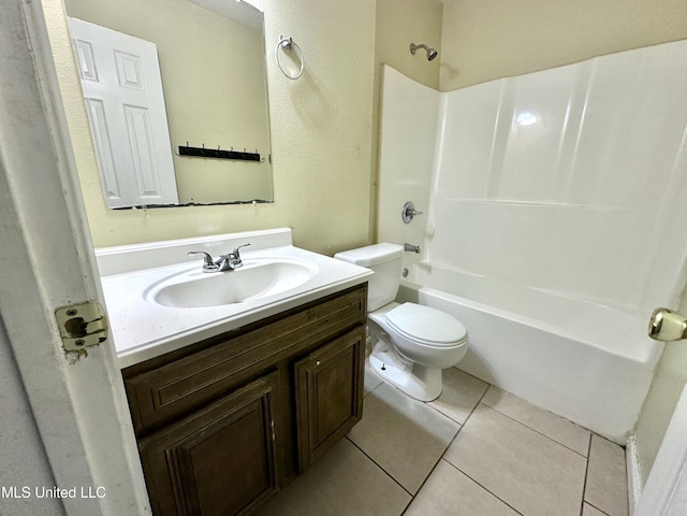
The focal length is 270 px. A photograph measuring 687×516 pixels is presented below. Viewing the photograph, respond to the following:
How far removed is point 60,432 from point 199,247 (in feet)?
2.65

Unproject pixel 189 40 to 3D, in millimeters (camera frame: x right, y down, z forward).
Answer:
(-544, -767, 962)

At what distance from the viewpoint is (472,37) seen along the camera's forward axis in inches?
74.9

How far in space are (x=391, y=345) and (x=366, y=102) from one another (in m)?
1.39

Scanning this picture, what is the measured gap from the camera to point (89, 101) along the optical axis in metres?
0.81

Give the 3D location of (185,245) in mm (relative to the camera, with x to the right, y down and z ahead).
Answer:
(-595, -46, 1025)

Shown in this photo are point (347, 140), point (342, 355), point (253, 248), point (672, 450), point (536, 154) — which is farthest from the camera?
point (536, 154)

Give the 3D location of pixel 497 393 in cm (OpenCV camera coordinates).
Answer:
(85, 75, 151)

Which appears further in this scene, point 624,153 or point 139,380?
point 624,153

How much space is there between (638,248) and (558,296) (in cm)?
47

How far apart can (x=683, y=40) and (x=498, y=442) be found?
209 centimetres

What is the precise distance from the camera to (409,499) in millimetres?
1017

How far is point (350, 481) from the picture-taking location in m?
1.08

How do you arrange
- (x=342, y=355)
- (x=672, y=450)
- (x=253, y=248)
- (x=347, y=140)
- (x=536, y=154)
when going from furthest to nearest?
1. (x=536, y=154)
2. (x=347, y=140)
3. (x=253, y=248)
4. (x=342, y=355)
5. (x=672, y=450)

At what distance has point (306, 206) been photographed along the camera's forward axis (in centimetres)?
140

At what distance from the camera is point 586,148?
161 cm

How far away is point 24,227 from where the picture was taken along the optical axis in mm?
273

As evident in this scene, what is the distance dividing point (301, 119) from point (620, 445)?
2.07m

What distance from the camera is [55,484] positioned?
325 millimetres

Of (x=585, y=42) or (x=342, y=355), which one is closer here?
(x=342, y=355)

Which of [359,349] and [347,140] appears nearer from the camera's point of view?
[359,349]

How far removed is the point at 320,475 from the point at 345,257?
93cm

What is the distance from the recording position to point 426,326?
4.50 ft
